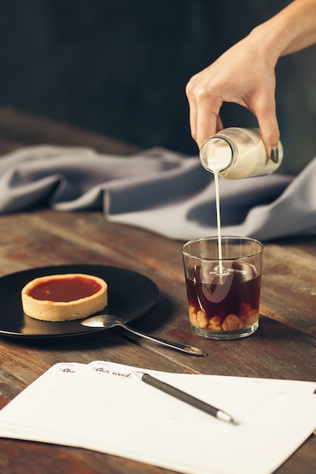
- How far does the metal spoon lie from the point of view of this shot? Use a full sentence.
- By my estimate, the metal spoon is 1039mm from the camera.
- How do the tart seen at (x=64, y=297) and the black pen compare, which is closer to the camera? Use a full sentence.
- Between the tart seen at (x=64, y=297) and the black pen, the one more in the foreground is the black pen.
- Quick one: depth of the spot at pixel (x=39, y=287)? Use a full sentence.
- The range from the camera to the spot at pixel (x=39, y=287) is 1114mm.
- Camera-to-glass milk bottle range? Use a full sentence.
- The z-distance from the camera to the glass milk bottle is 1121mm.
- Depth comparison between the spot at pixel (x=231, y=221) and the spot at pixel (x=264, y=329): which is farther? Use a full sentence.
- For the spot at pixel (x=231, y=221) versus the spot at pixel (x=264, y=329), the deeper object is the spot at pixel (x=231, y=221).
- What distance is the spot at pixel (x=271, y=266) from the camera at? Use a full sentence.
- The estimated depth of the spot at pixel (x=271, y=266) from the camera is 1239mm.
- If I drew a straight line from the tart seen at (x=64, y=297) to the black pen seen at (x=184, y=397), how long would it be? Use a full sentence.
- As the crow flies, the tart seen at (x=64, y=297) to the black pen seen at (x=184, y=397) is 233mm.
